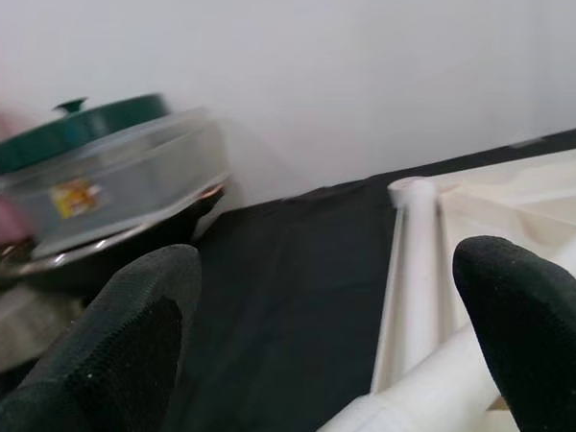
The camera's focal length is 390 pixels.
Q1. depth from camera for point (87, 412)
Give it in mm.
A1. approximately 57 mm

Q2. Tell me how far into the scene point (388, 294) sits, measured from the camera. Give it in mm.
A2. approximately 330 mm

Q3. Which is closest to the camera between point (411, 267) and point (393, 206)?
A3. point (411, 267)

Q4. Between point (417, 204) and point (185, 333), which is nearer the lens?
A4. point (185, 333)

